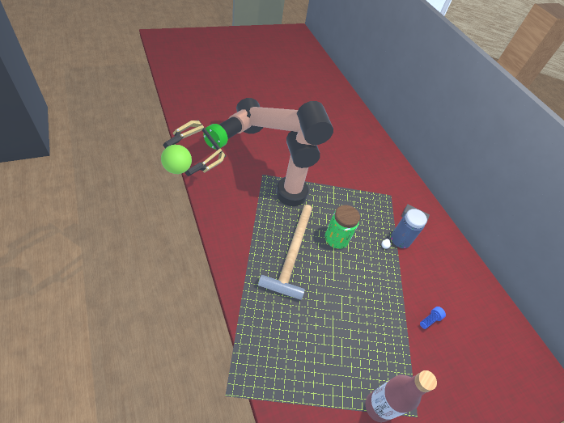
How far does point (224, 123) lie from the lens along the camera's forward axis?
991 millimetres

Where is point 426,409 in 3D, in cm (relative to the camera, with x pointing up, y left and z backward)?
(-42.3, -30.8, -77.9)

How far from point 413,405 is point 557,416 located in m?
0.440

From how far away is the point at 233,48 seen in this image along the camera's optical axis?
59.57 inches

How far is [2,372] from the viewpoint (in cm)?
138.3

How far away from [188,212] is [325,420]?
53.85 inches

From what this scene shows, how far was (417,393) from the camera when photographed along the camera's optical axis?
60.4 centimetres

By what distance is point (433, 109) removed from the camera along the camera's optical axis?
110.5 centimetres

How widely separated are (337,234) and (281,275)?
17.9cm

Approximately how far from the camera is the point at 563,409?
81.5cm

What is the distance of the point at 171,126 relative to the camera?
3.910 ft

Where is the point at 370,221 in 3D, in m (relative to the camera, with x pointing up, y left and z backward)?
(-0.028, -0.257, -1.068)

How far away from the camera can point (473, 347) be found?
87.7cm

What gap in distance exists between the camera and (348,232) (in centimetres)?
92.7

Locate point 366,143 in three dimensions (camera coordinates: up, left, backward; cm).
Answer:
(23.7, -29.3, -127.5)

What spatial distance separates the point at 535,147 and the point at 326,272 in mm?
573

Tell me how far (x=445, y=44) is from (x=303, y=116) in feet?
1.621
